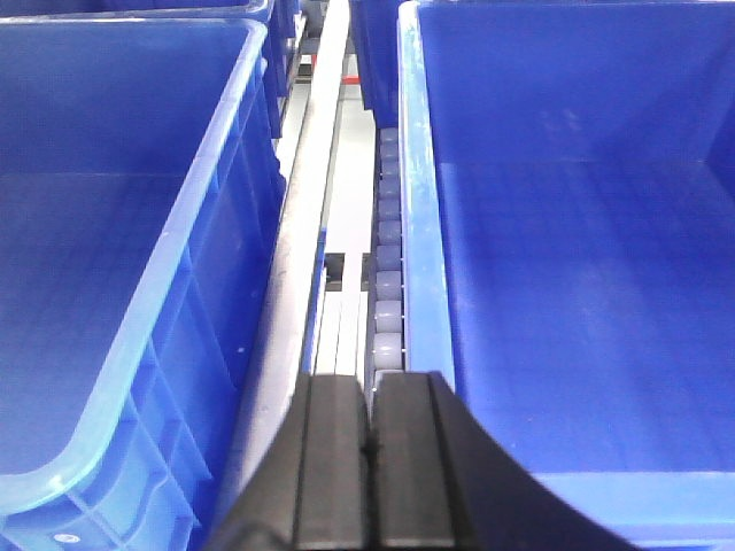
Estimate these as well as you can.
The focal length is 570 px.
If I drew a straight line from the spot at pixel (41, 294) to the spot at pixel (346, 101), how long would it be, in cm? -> 43.0 centimetres
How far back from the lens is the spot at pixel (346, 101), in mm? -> 743 millimetres
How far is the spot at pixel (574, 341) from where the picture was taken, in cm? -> 43.5 centimetres
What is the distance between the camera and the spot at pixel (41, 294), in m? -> 0.478 metres
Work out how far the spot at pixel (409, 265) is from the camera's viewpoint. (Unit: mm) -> 264 millimetres
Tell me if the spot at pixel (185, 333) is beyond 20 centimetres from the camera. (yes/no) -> Yes
